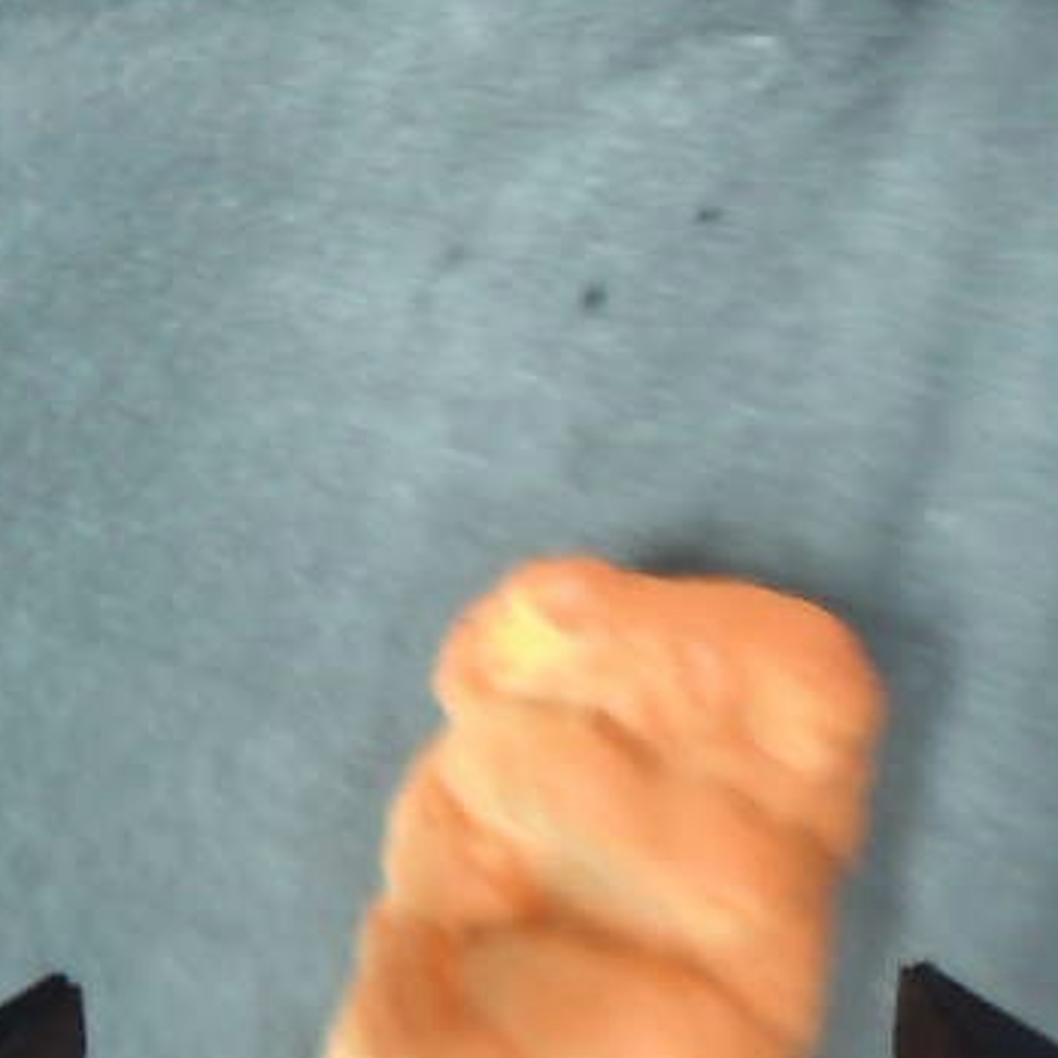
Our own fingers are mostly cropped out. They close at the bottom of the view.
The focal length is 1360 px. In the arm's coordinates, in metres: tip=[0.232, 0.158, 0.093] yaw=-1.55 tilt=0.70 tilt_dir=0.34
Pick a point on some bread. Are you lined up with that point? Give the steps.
Bread: at (586, 1011)
Going straight down, the gripper lands at: (562, 1028)
Gap right in the picture ≈ 0.002 m
Gap up in the picture ≈ 0.002 m
Picture right, in the arm's axes = (cos(yaw), sin(yaw)) = (cos(-1.55), sin(-1.55)) = (0.021, -1.000)
Picture up, in the arm's axes = (-sin(yaw), cos(yaw)) = (1.000, 0.021)
Move = gap right × picture right + gap up × picture up = 0.002 × (0.021, -1.000) + 0.002 × (1.000, 0.021) = (0.002, -0.002) m
Target = tip + move = (0.232, 0.158) + (0.002, -0.002) = (0.234, 0.156) m
Distance to move = √(0.002² + (-0.002)²) = 0.003 m
Lined up (within 0.02 m)? 0.003 < 0.02, so yes
